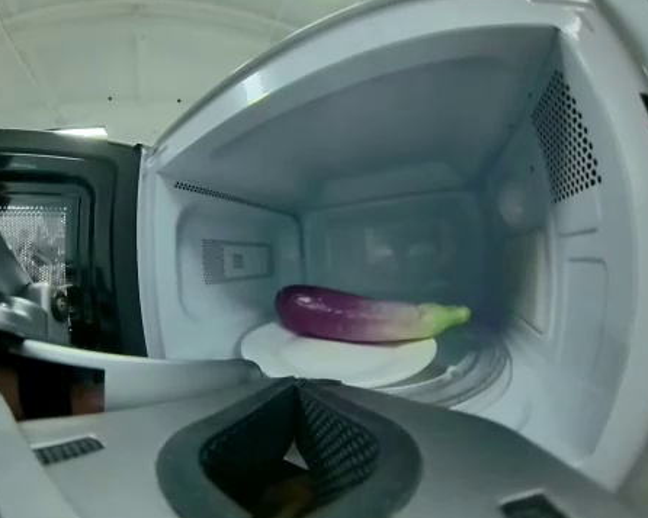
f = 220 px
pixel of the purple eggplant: [359, 314]
